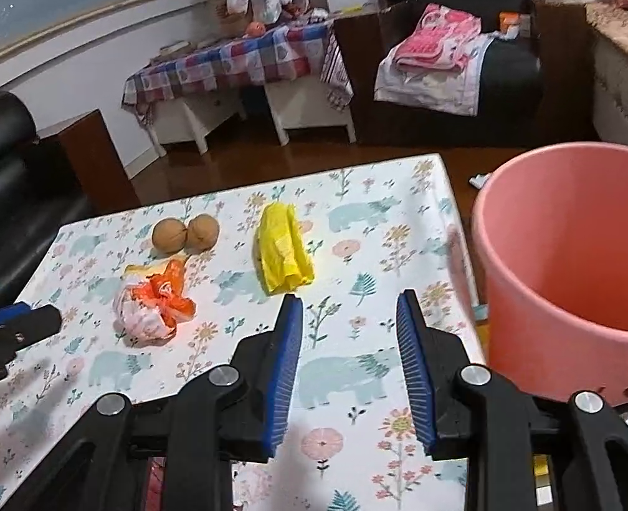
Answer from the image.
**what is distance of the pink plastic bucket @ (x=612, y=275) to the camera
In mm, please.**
305 mm

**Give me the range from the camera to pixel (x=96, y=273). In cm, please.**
38.8 cm

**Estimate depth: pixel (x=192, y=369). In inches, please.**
10.3 in

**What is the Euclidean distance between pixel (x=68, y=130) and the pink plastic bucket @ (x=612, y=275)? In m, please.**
1.303 m

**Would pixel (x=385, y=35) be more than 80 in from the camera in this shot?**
no

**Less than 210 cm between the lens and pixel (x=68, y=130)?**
yes

